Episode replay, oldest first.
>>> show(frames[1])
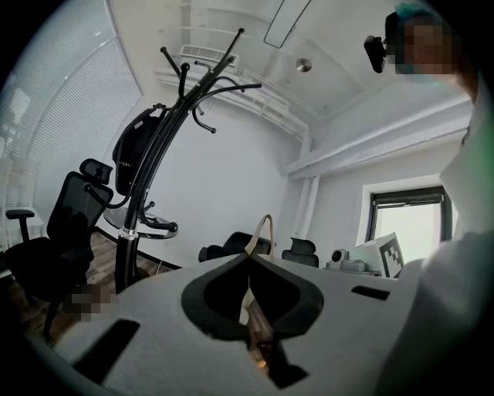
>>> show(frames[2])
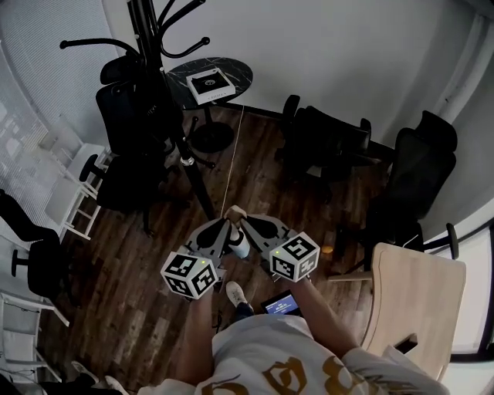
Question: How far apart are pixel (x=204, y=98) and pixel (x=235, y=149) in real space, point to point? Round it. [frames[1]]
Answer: The 3D distance between pixel (x=204, y=98) and pixel (x=235, y=149) comes to 1.6 metres.

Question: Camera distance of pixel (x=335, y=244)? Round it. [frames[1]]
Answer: Relative to the camera, pixel (x=335, y=244) sits at a depth of 1.1 metres.

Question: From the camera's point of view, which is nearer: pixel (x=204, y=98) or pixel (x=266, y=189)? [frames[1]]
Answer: Comparing how far pixel (x=204, y=98) and pixel (x=266, y=189) are from the camera, the nearer is pixel (x=204, y=98).

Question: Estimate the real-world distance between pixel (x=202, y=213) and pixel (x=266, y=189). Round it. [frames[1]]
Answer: The distance of pixel (x=202, y=213) from pixel (x=266, y=189) is about 1.1 metres.

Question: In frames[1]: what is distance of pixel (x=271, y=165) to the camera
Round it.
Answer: Pixel (x=271, y=165) appears at a camera distance of 1.9 metres.

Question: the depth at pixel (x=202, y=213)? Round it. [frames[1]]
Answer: Relative to the camera, pixel (x=202, y=213) sits at a depth of 1.6 metres.

